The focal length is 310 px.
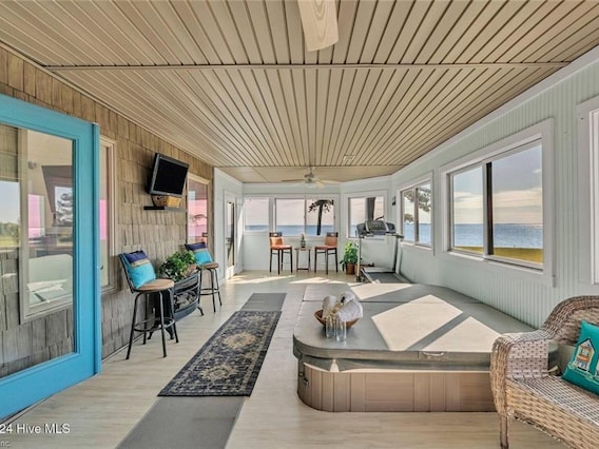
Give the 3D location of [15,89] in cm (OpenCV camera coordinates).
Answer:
(-218, -104, 245)

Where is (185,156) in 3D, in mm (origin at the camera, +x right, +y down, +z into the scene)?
(-2038, -1217, 5585)

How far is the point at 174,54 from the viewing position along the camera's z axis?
228cm

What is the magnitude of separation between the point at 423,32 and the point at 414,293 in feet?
10.7

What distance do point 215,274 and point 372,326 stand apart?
418 centimetres

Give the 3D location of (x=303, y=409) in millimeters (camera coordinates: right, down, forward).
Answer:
(33, 1451, 2409)

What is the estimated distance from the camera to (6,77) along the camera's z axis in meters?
2.38

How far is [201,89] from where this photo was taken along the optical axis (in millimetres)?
2852

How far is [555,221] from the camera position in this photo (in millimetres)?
2594

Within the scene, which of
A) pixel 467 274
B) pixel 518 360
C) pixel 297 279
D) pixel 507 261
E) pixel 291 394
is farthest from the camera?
pixel 297 279

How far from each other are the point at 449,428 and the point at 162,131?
4.57 m

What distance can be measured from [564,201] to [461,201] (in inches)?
79.3

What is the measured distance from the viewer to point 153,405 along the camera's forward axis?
2.53 metres

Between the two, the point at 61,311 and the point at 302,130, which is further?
the point at 302,130

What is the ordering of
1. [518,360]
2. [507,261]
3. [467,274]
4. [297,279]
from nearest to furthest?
1. [518,360]
2. [507,261]
3. [467,274]
4. [297,279]

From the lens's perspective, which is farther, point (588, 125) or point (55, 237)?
point (55, 237)

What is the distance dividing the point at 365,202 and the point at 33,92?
7.56 metres

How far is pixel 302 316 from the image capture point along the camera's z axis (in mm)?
3253

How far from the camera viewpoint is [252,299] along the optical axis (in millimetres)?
5934

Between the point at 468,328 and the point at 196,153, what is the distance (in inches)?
197

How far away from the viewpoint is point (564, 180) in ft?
8.13

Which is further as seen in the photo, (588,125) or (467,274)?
(467,274)

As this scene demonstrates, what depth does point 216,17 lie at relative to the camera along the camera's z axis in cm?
186
